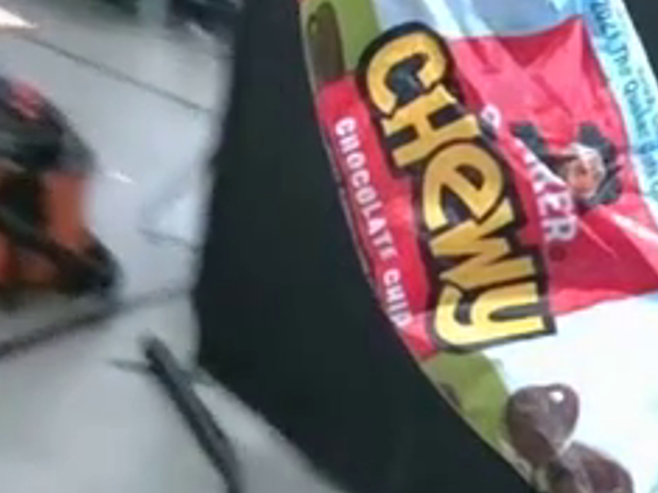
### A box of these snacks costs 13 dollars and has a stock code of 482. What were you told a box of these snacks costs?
13 dollars

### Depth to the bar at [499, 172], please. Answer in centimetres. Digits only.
9

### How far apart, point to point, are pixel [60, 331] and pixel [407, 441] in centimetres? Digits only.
121

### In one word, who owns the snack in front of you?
Unknown

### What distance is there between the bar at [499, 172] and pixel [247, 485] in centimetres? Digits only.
234

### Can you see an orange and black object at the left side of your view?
Yes, at the left edge.

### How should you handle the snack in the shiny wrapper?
Grip it gently so that you don't crush the food or tear the wrapper.

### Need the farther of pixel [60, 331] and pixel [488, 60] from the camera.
pixel [60, 331]

